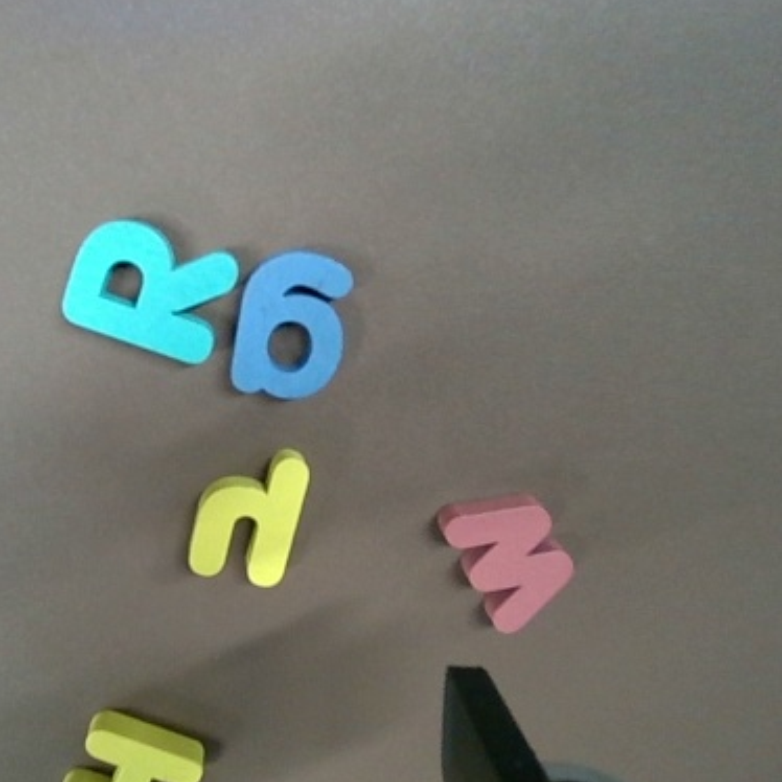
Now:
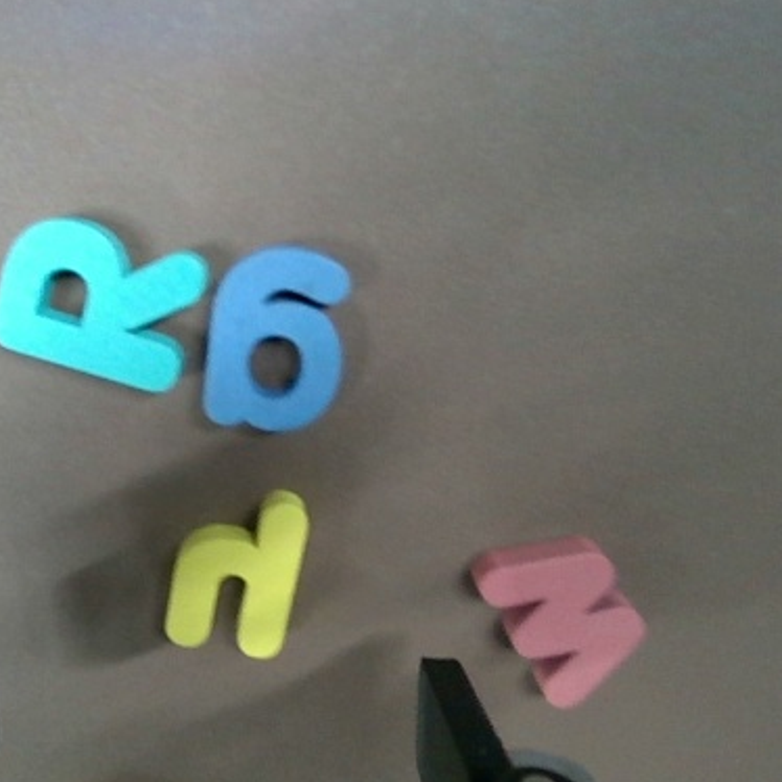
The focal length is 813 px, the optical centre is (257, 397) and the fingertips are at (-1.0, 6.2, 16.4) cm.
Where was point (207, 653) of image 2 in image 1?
[221, 581]
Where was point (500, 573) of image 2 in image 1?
[461, 521]
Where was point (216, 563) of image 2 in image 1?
[233, 507]
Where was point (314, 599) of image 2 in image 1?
[311, 538]
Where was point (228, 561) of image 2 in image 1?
[243, 505]
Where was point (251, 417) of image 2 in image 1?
[268, 386]
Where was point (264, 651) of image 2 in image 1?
[268, 581]
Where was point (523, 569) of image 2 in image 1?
[479, 518]
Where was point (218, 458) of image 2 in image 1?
[238, 419]
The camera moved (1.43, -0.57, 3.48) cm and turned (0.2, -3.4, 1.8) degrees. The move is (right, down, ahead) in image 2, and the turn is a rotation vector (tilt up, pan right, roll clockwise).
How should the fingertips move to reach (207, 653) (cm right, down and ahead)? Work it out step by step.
In image 1: (221, 581)
Lens distortion: small
Without the rotation = (221, 581) rotated by (-0.2, 3.4, -1.8) degrees = (275, 584)
Shift in y = 584 − 653 = -69 px
Pixels from centre = 584 − 397 = 187 px
Depth = (focal length × move down − pixels from centre × move ahead) ÷ shift = (813 × (-0.57) − 187 × 3.48) ÷ (-69) = (-463.41 − 650.76) ÷ (-69) = -1114.17 ÷ (-69) = 16.1 cm
Right of the camera = (x − centre x) × depth ÷ focal length = (207 − 257) × 16.1 ÷ 813 = -1.0 cm
Down from the camera = (y − centre y) × depth ÷ focal length = (653 − 397) × 16.1 ÷ 813 = 5.1 cm
From the fingertips = (right, down, depth) − fingertips = (-1.0, 5.1, 16.1) − (-1.0, 6.2, 16.4) = (0.0, -1.1, -0.3) cm
Between the fingers? maybe
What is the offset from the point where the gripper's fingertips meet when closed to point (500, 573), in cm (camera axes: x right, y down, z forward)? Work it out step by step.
In image 1: (461, 521)
Lens distortion: small
Without the rotation = (461, 521) rotated by (-0.2, 3.4, -1.8) degrees = (517, 519)
Shift in y = 519 − 573 = -54 px
Pixels from centre = 519 − 397 = 122 px
Depth = (focal length × move down − pixels from centre × move ahead) ÷ shift = (813 × (-0.57) − 122 × 3.48) ÷ (-54) = (-463.41 − 424.56) ÷ (-54) = -887.97 ÷ (-54) = 16.4 cm
Right of the camera = (x − centre x) × depth ÷ focal length = (500 − 257) × 16.4 ÷ 813 = 4.9 cm
Down from the camera = (y − centre y) × depth ÷ focal length = (573 − 397) × 16.4 ÷ 813 = 3.6 cm
From the fingertips = (right, down, depth) − fingertips = (4.9, 3.6, 16.4) − (-1.0, 6.2, 16.4) = (5.9, -2.6, 0.0) cm
Between the fingers? no
